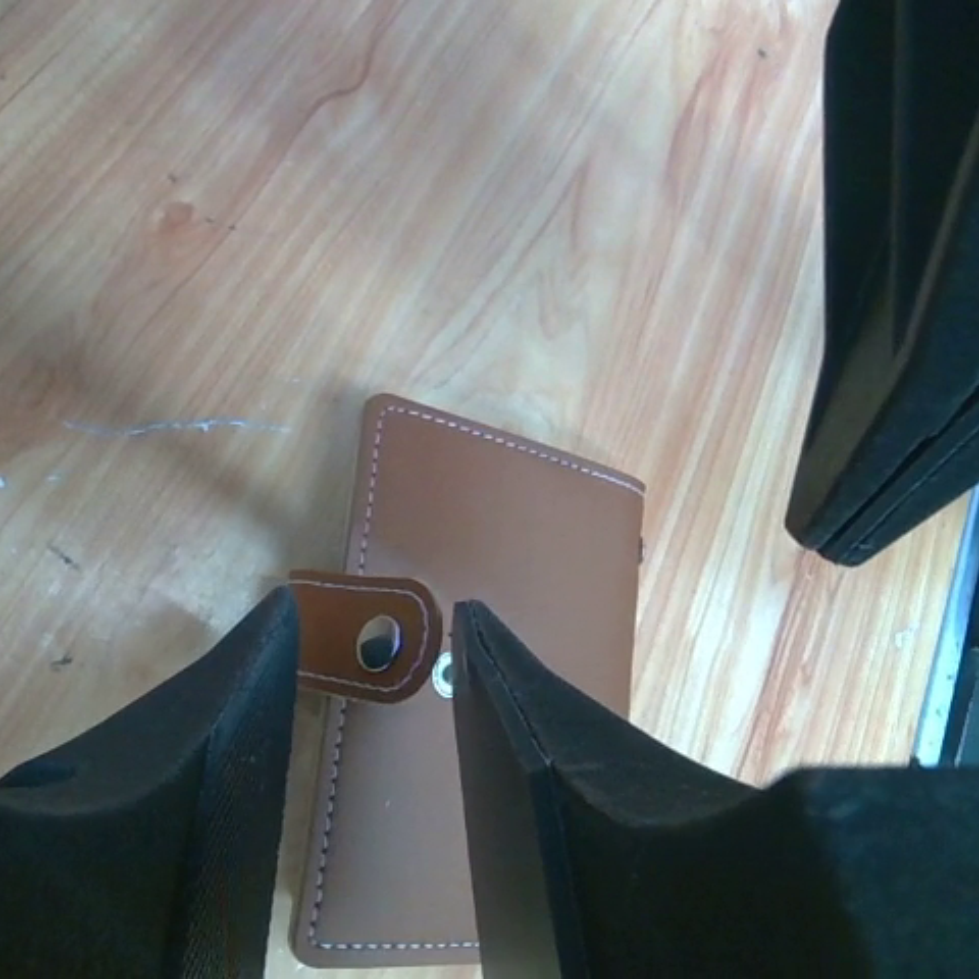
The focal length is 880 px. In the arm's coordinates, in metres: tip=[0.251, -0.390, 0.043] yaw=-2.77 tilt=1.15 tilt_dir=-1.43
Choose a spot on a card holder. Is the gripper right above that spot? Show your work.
Card holder: pixel (492, 519)
Spot straight below the gripper: (374, 607)
Gap right in the picture ≈ 0.034 m
Gap up in the picture ≈ 0.021 m
Picture right, in the arm's axes = (cos(yaw), sin(yaw)) = (cos(-2.77), sin(-2.77)) = (-0.932, -0.363)
Picture up, in the arm's axes = (-sin(yaw), cos(yaw)) = (0.363, -0.932)
Move = gap right · picture right + gap up · picture up = 0.034 · (-0.932, -0.363) + 0.021 · (0.363, -0.932) = (-0.024, -0.032) m
New position = tip + move = (0.251, -0.390) + (-0.024, -0.032) = (0.227, -0.422) m
Distance to move = √((-0.024)² + (-0.032)²) = 0.040 m
Lined up (within 0.02 m)? 0.040 ≥ 0.02, so no
